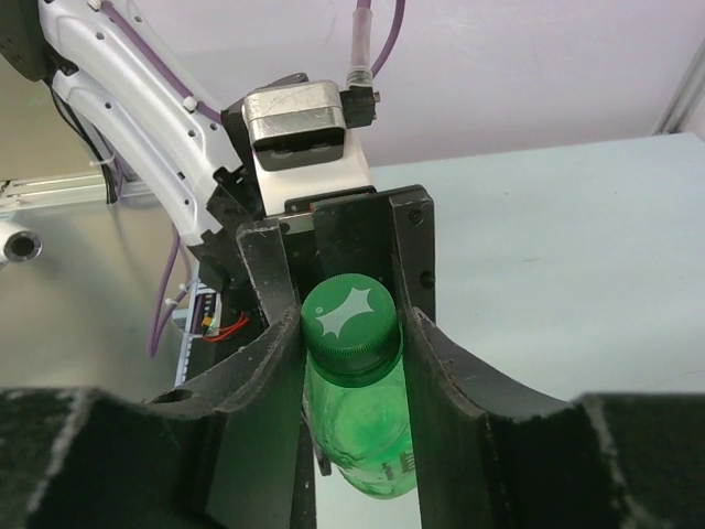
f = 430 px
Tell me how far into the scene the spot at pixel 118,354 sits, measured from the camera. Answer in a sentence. In this image, the depth of the spot at pixel 118,354 is roughly 21.3in.
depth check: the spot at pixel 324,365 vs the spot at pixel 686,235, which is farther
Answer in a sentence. Of the spot at pixel 324,365 and the spot at pixel 686,235, the one with the larger depth is the spot at pixel 686,235.
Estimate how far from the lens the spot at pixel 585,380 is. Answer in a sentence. The camera is separated from the spot at pixel 585,380 by 19.0in.
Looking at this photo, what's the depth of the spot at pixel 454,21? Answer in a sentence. Looking through the camera, the spot at pixel 454,21 is about 25.0in away.
